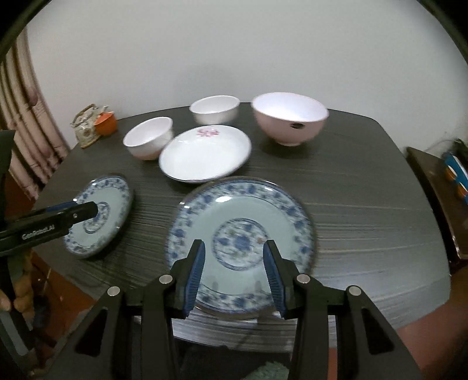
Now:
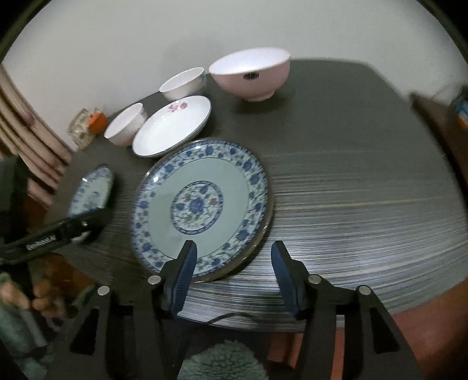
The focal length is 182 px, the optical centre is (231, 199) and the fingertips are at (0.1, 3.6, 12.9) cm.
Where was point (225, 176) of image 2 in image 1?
[269, 218]
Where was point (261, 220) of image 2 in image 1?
[309, 261]
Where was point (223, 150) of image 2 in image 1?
[266, 192]
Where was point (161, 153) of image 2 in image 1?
[196, 180]
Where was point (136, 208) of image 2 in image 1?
[170, 236]
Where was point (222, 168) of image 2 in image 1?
[266, 209]
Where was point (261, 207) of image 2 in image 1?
[306, 250]
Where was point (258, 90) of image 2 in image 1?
[295, 138]
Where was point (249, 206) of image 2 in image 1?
[295, 248]
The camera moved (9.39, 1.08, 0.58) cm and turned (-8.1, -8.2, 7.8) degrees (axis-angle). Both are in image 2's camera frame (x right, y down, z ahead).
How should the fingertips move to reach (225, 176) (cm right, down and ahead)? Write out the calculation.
Same point in image 1: (269, 218)
Lens distortion: small
Corrected for the turn = (269, 218) rotated by (8.1, 8.2, -7.8) degrees = (298, 185)
Disparity in x = 298 - 225 = 73 px
Pixels from centre = 298 - 231 = 67 px
Depth = (focal length * move right - pixels from centre * move ahead) / disparity = (182 * 9.39 - 67 * 0.58) / 73 = (1708.98 - 38.86) / 73 = 1670.12 / 73 = 22.9 cm
Right of the camera = (x - centre x) * depth / focal length = (225 - 231) * 22.9 / 182 = -0.8 cm
Down from the camera = (y - centre y) * depth / focal length = (176 - 199) * 22.9 / 182 = -2.9 cm
Offset = (right, down, depth) - fingertips = (-0.8, -2.9, 22.9) - (0.1, 3.6, 12.9) = (-0.9, -6.5, 10.0) cm
Would the fingertips close on that exact spot? no
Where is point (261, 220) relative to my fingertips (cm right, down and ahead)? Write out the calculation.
Same point in image 1: (309, 261)
Lens distortion: too large to triangulate
Estimated depth ~ 17.1 cm
Right of the camera = (x - centre x) * depth / focal length = (261 - 231) * 17.1 / 182 = 2.8 cm
Down from the camera = (y - centre y) * depth / focal length = (220 - 199) * 17.1 / 182 = 2.0 cm
Offset = (right, down, depth) - fingertips = (2.8, 2.0, 17.1) - (0.1, 3.6, 12.9) = (2.7, -1.6, 4.2) cm
Would the fingertips close on that exact spot? no
